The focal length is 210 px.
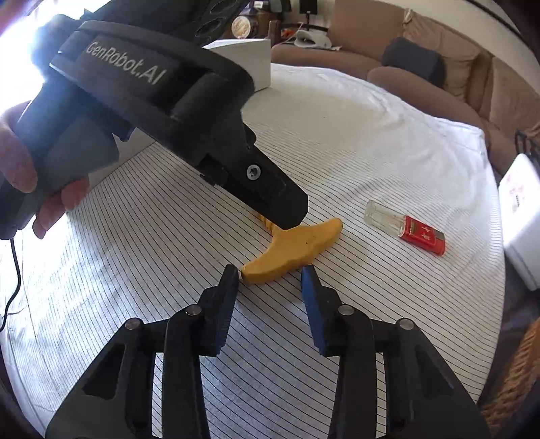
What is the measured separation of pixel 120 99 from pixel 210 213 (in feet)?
0.408

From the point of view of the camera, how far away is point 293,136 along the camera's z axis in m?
0.230

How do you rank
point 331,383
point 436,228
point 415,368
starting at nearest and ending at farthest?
point 415,368, point 331,383, point 436,228

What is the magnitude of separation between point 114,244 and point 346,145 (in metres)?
0.259

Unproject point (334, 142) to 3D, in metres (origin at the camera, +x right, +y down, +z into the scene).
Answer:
(0.078, -0.088, 0.224)

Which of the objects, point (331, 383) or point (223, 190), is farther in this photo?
point (223, 190)

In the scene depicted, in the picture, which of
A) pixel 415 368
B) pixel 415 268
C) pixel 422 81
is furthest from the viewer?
pixel 422 81

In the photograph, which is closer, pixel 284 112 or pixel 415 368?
pixel 415 368

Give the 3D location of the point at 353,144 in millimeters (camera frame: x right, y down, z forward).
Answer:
(103, -88, 225)

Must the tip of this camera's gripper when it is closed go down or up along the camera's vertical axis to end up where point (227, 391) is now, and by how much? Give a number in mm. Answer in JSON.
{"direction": "down", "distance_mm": 59}

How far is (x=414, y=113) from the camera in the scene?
1.049 feet

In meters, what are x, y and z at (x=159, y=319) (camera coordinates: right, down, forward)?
(-0.069, 0.065, 0.108)

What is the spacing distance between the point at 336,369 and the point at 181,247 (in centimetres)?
13.0

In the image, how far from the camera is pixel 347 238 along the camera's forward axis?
14.5cm

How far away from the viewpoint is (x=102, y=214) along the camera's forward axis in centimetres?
16.1

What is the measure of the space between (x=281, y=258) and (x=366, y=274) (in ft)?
0.195

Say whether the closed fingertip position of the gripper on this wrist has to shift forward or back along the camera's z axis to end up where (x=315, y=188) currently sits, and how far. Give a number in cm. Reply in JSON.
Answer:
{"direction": "forward", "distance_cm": 4.7}

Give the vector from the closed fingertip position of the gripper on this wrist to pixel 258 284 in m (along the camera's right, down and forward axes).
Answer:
(-0.007, 0.005, -0.004)

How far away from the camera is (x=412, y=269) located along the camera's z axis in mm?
126

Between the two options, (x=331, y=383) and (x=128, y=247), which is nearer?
(x=331, y=383)

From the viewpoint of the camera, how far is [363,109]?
0.981 ft

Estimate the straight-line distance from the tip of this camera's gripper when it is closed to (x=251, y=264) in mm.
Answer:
15

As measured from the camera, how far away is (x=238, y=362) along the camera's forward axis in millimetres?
95

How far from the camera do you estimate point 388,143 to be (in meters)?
0.232

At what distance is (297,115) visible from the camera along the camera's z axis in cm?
26.5

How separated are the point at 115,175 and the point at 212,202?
144 millimetres

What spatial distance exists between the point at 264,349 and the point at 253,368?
0.043 feet
